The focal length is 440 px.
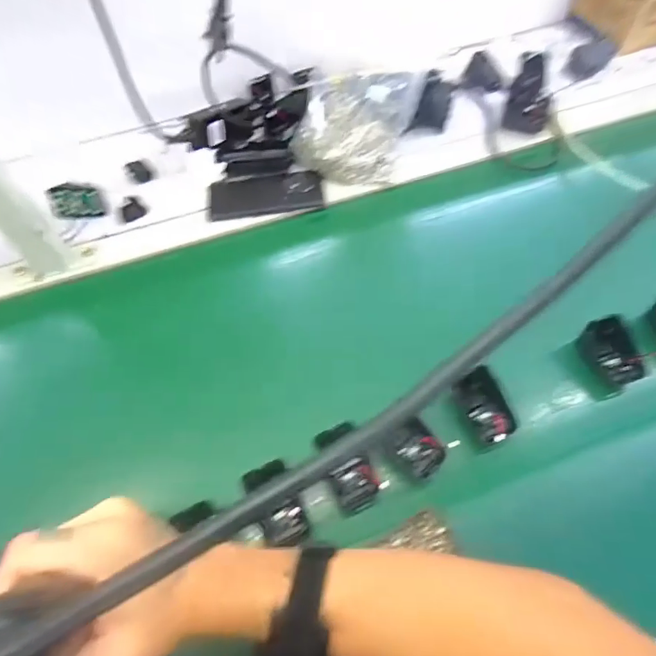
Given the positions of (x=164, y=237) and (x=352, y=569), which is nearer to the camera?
(x=352, y=569)

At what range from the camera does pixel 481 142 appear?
0.666 m

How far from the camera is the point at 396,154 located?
0.632m

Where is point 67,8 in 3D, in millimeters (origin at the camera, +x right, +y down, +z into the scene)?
(-320, -392, 544)

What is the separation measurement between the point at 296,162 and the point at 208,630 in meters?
0.563

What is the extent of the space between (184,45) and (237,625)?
28.49 inches

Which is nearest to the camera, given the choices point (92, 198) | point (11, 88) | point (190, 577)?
point (190, 577)

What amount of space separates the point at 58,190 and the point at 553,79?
0.766 metres

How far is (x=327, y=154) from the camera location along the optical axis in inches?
22.91

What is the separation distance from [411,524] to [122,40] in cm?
69.5

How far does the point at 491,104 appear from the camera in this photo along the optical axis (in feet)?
2.227

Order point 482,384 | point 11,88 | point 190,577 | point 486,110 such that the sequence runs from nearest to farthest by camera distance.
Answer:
point 190,577 < point 482,384 < point 11,88 < point 486,110

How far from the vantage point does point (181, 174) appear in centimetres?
63.8

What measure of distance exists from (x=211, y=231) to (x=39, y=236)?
7.72 inches

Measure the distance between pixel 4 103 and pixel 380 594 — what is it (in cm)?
63.5

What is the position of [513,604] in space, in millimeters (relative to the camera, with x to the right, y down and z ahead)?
(104, 156, 249)

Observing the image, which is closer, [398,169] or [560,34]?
[398,169]

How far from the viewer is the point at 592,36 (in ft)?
2.500

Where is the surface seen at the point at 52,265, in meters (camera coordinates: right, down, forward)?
(-0.337, -0.076, 0.542)

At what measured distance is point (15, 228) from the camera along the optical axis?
48.9cm

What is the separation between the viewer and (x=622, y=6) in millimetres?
719

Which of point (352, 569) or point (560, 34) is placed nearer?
point (352, 569)

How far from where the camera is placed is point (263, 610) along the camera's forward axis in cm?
25.0
